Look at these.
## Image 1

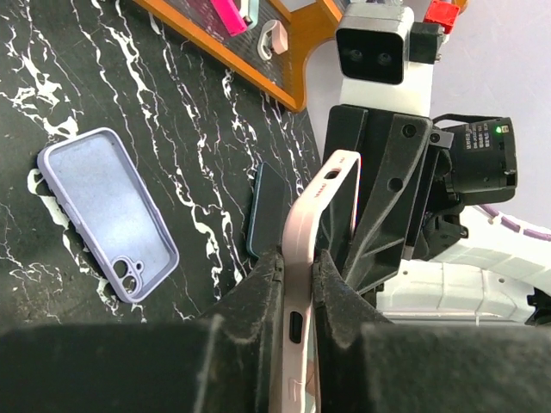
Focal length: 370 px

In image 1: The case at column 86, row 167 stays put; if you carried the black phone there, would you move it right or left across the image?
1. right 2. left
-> 2. left
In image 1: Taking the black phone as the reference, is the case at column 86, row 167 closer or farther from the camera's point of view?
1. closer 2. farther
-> 1. closer
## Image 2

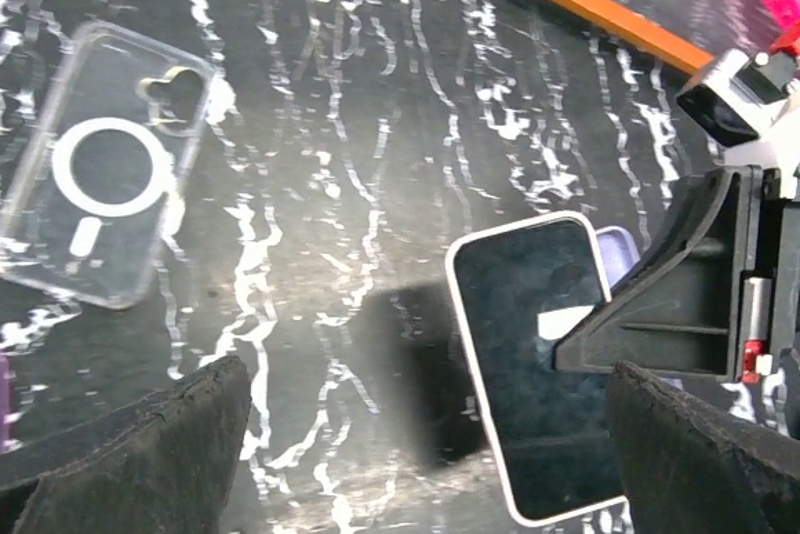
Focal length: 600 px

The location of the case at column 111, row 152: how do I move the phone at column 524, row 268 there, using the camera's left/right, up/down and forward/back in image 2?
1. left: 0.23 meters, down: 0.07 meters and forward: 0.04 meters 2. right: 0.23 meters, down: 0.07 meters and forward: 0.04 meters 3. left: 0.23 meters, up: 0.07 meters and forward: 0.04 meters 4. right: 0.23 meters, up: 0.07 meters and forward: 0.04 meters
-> 3. left: 0.23 meters, up: 0.07 meters and forward: 0.04 meters
